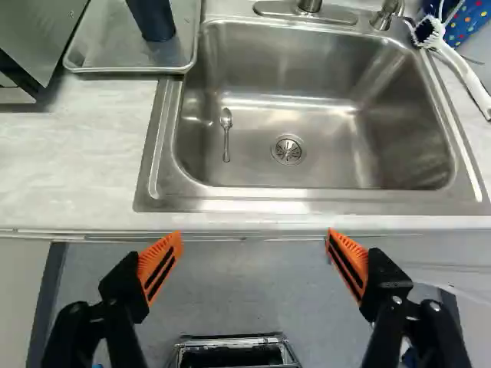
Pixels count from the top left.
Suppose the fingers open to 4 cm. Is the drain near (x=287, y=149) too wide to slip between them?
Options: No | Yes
Yes

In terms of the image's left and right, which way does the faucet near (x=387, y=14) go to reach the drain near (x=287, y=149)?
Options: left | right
left

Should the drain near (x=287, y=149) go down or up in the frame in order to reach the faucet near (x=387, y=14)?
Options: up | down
up

